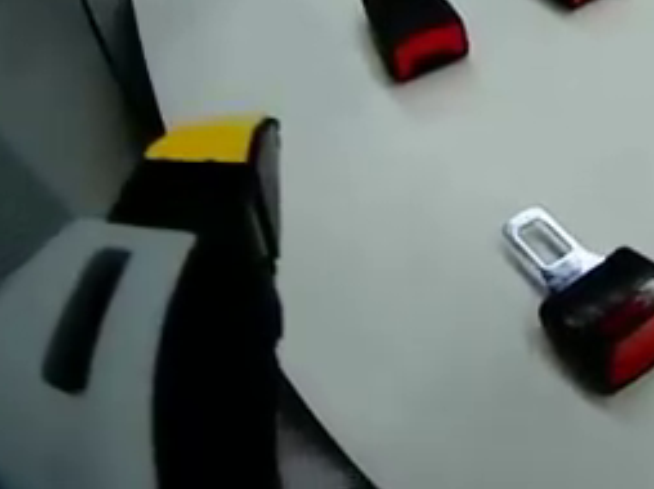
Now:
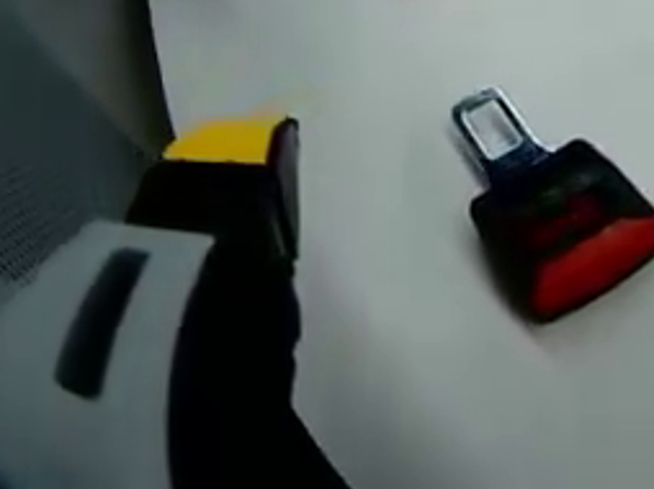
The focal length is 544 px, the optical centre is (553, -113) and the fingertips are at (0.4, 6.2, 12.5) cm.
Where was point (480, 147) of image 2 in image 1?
[533, 259]
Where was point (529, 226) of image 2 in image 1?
[593, 321]
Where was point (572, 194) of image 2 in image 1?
[628, 291]
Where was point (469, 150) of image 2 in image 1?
[524, 262]
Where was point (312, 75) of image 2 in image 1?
[356, 204]
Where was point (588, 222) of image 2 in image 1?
[644, 311]
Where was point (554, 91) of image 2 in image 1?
[586, 207]
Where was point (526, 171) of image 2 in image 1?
[580, 276]
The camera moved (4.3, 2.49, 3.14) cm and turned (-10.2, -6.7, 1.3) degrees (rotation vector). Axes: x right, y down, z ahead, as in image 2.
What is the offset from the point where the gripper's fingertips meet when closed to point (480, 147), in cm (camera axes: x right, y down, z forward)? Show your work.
In image 1: (533, 259)
Lens distortion: significant, but it mostly cancels in the depth
Corrected for the turn = (533, 259) rotated by (10.2, 6.7, -1.3) degrees = (602, 132)
Shift in x = 602 - 480 = 122 px
Pixels from centre = 602 - 553 = 49 px
Depth = (focal length * move right - pixels from centre * move ahead) / shift = (544 * 4.3 - 49 * 3.14) / 122 = (2339.2 - 153.86) / 122 = 2185.34 / 122 = 17.9 cm
Right of the camera ≈ -2.7 cm
Down from the camera ≈ 9.4 cm
From the fingertips = (right, down, depth) - fingertips = (-2.7, 9.4, 17.9) - (0.4, 6.2, 12.5) = (-3.1, 3.2, 5.4) cm
Between the fingers? no
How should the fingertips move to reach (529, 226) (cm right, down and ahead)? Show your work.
In image 1: (593, 321)
Lens distortion: too large to triangulate
Depth by eye ≈ 13.2 cm
Right of the camera ≈ -0.7 cm
Down from the camera ≈ 9.6 cm
From the fingertips = (right, down, depth) - fingertips = (-0.7, 9.6, 13.2) - (0.4, 6.2, 12.5) = (-1.1, 3.4, 0.7) cm
Between the fingers? no
